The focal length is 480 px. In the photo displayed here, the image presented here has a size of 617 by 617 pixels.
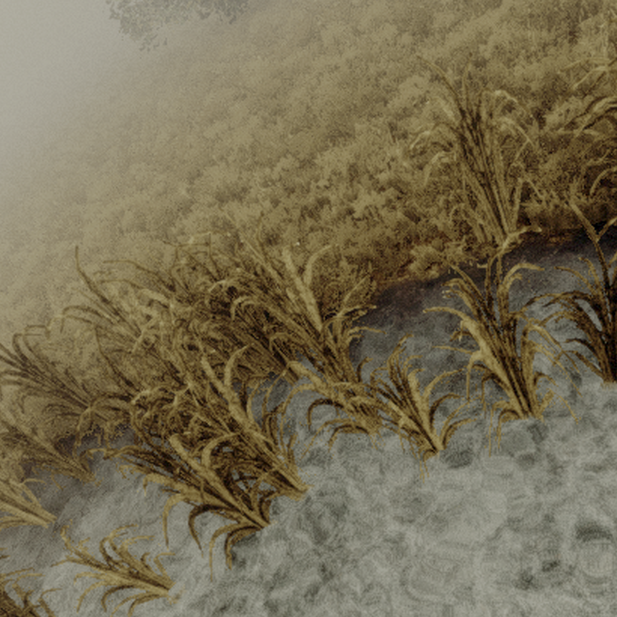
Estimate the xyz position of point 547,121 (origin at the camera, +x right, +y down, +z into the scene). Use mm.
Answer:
(2408, -1937, 5288)

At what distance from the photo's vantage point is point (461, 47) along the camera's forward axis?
278 inches

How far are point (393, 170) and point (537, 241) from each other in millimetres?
2052

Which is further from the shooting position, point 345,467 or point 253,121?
point 253,121

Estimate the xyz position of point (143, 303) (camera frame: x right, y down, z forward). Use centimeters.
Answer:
(-250, -9, 699)

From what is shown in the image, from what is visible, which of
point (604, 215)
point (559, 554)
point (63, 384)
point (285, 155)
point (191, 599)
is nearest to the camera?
point (559, 554)

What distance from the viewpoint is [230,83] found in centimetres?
1168

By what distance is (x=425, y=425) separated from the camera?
349 cm

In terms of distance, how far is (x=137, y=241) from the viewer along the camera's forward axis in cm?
759

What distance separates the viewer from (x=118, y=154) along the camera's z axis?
45.9 ft

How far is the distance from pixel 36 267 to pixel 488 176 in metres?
9.77

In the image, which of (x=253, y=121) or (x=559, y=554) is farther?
(x=253, y=121)

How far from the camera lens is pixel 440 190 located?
5.03 m

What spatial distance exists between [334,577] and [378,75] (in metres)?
7.73

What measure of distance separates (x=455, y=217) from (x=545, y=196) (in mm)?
820

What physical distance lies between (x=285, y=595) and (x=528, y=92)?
217 inches

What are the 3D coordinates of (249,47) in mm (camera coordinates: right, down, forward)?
(-1832, -7805, 14144)

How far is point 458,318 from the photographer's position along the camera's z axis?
4.57m

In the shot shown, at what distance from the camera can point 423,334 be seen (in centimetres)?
465

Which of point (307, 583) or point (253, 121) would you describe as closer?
point (307, 583)

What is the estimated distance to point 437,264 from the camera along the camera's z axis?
16.7ft

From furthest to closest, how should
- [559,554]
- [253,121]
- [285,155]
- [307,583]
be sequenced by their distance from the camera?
[253,121] → [285,155] → [307,583] → [559,554]
